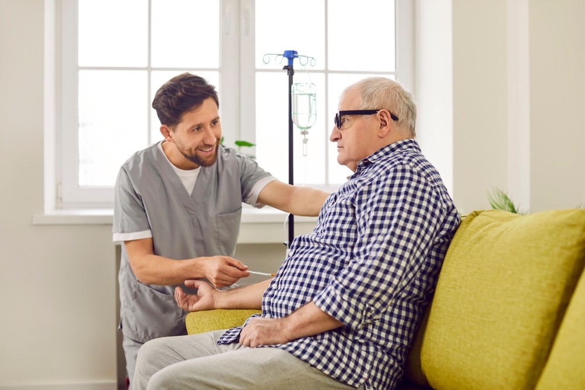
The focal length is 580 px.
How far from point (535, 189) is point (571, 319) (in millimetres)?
1611

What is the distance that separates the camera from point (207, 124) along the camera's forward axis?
2.19 meters

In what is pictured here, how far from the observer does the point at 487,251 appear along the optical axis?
1.29 m

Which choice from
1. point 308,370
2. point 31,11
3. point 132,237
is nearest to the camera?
point 308,370

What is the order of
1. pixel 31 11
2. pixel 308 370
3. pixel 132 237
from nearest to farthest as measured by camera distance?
pixel 308 370 < pixel 132 237 < pixel 31 11

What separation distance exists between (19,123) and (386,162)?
5.92ft

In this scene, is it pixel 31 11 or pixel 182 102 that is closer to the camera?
pixel 182 102

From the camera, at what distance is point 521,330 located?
1.13 metres

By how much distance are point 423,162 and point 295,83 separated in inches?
44.3

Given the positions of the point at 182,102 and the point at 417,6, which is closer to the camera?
the point at 182,102

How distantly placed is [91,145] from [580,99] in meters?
2.28

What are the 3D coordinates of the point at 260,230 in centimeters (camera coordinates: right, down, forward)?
(-15, 16, 268)

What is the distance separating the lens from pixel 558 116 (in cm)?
252

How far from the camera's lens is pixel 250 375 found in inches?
51.2

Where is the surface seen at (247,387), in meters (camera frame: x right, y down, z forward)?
(-0.10, 0.43, 1.28)

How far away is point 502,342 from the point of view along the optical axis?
116cm

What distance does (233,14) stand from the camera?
115 inches

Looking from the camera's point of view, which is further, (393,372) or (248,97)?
(248,97)

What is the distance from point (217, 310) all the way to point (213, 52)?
1465 millimetres

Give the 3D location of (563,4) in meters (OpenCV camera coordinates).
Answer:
(1.17, -0.82, 2.51)

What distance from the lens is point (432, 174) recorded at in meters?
1.49

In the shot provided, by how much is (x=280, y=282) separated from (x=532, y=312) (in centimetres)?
69

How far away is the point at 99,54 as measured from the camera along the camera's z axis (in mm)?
2895
